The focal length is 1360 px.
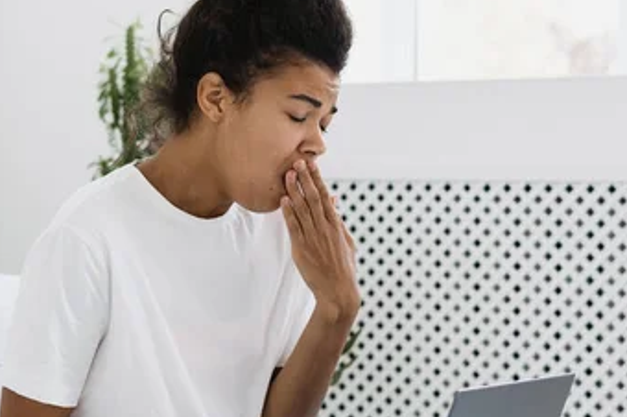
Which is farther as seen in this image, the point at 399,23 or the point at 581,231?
the point at 399,23

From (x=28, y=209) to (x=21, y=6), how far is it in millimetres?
487

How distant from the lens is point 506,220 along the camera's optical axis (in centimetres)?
284

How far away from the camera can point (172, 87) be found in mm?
1496

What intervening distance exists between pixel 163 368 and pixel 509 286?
5.06 ft

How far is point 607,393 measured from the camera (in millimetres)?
2760

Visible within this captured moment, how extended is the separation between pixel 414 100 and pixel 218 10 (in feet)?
4.93

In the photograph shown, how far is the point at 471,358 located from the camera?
2880mm

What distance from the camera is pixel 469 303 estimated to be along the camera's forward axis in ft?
9.48

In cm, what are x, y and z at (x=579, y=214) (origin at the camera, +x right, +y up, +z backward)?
(54, -1, -277)

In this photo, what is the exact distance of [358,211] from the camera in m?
2.99

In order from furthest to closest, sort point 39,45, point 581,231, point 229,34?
1. point 39,45
2. point 581,231
3. point 229,34

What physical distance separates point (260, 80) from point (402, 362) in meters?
1.62

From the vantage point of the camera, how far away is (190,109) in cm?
149

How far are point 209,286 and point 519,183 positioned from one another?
1472mm

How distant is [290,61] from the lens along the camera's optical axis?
142cm

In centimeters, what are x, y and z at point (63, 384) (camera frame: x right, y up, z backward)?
(-24, -17, -130)

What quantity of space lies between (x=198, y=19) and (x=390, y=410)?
5.52 ft

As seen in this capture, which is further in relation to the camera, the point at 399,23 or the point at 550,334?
the point at 399,23

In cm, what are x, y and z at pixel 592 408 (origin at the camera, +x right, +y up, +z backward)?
(57, -41, -277)

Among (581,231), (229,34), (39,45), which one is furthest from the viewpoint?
(39,45)

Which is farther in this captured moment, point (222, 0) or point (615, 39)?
point (615, 39)

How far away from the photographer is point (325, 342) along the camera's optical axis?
1.52 meters
